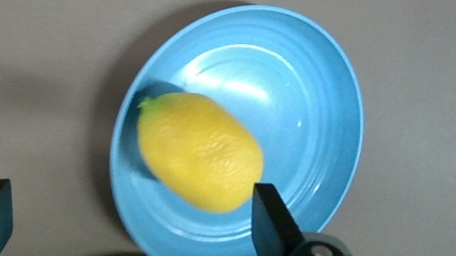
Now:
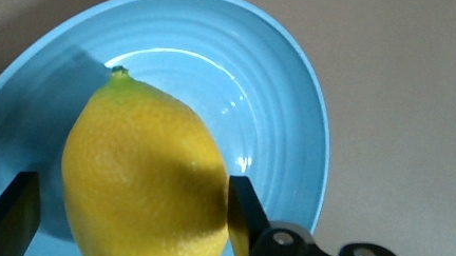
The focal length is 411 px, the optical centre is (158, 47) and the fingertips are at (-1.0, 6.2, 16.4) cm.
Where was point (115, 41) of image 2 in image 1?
[193, 48]
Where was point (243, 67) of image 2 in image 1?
[290, 51]
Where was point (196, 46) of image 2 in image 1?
[252, 40]
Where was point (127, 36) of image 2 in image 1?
[200, 43]
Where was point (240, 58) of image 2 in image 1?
[286, 45]
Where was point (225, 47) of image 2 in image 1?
[274, 39]
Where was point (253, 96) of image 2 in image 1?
[301, 72]
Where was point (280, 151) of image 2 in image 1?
[326, 116]
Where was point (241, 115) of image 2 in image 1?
[294, 87]
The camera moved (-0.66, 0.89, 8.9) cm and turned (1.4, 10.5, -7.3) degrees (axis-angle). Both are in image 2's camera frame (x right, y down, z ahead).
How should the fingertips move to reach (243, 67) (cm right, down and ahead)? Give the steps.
Match in image 1: (290, 51)
Lens distortion: small
With the camera's turn undone = (290, 51) rotated by (-1.4, -10.5, 7.3) degrees = (209, 72)
Shift in x = 209 - 243 = -34 px
Pixels from centre = 209 - 158 = 51 px
Depth = (focal length · move right - pixels from centre · move ahead) / shift = (411 · (-0.66) - 51 · 8.9) / (-34) = (-271.26 - 453.9) / (-34) = -725.16 / (-34) = 21.3 cm
Right of the camera = (x - centre x) · depth / focal length = (243 - 158) · 21.3 / 411 = 4.4 cm
Down from the camera = (y - centre y) · depth / focal length = (67 - 47) · 21.3 / 411 = 1.0 cm
From the fingertips = (right, down, depth) - fingertips = (4.4, 1.0, 21.3) - (-1.0, 6.2, 16.4) = (5.4, -5.2, 4.9) cm
Would the fingertips close on that exact spot? no
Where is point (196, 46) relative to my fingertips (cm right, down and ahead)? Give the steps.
Match in image 1: (252, 40)
Lens distortion: small
With the camera's turn undone = (252, 40) rotated by (-1.4, -10.5, 7.3) degrees = (175, 57)
Shift in x = 175 - 196 = -21 px
Pixels from centre = 175 - 158 = 17 px
Depth = (focal length · move right - pixels from centre · move ahead) / shift = (411 · (-0.66) - 17 · 8.9) / (-21) = (-271.26 - 151.3) / (-21) = -422.56 / (-21) = 20.1 cm
Right of the camera = (x - centre x) · depth / focal length = (196 - 158) · 20.1 / 411 = 1.9 cm
Down from the camera = (y - centre y) · depth / focal length = (46 - 47) · 20.1 / 411 = 0.0 cm
From the fingertips = (right, down, depth) - fingertips = (1.9, 0.0, 20.1) - (-1.0, 6.2, 16.4) = (2.9, -6.2, 3.7) cm
Would the fingertips close on that exact spot? no
